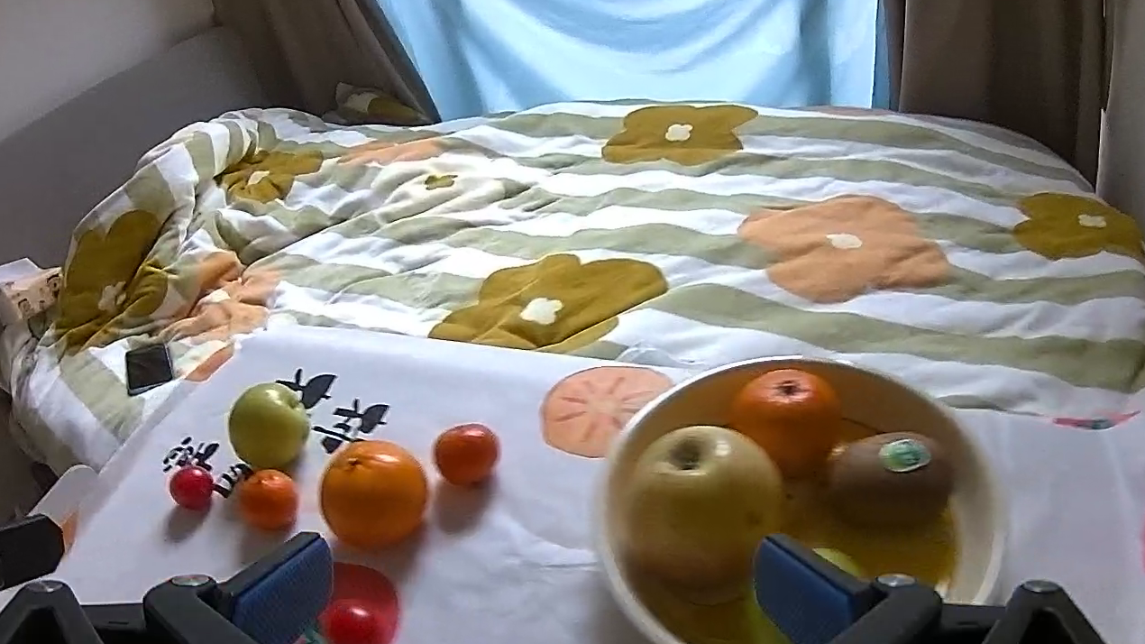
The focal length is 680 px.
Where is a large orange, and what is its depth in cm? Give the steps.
Position in the image: (371, 487)
Edge pixels: (373, 441), (373, 548)
Apparent size = 548 − 441 = 107 px
True size ≈ 5.8 cm
Depth = focal length × true size ÷ apparent size = 680 × 5.8 ÷ 107 = 36.9 cm
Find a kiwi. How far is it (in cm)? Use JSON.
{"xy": [892, 479], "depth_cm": 27.7}
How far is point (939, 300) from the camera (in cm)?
70.0
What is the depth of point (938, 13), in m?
1.031
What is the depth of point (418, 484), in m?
0.349
